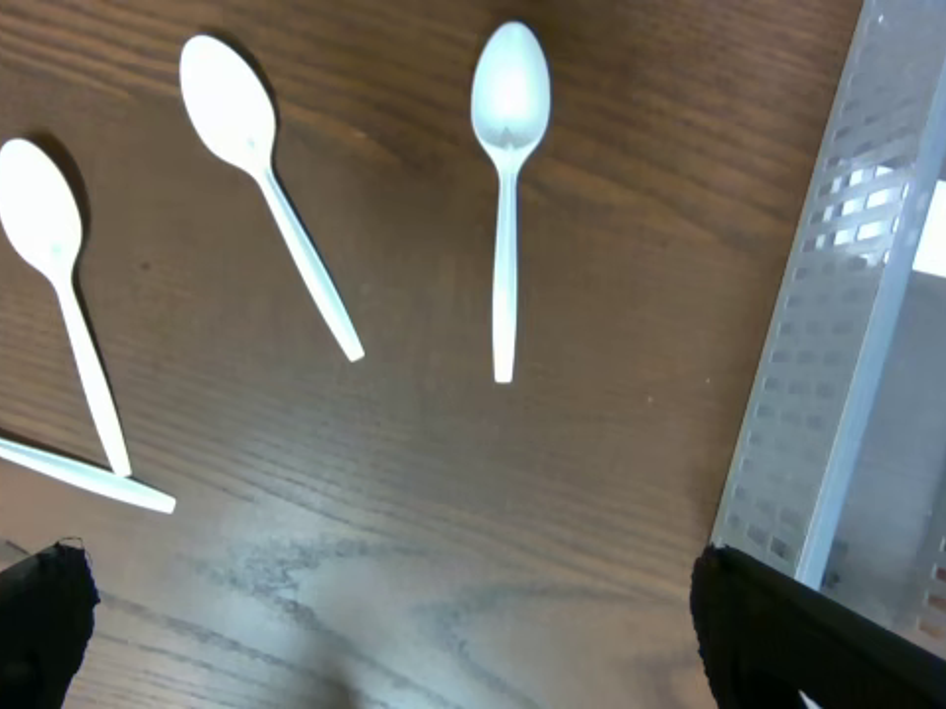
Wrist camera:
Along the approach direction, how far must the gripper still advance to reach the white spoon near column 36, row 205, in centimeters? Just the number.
23.5
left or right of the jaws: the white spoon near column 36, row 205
left
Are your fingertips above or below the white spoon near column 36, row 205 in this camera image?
below
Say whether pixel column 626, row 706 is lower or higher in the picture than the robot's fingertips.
lower
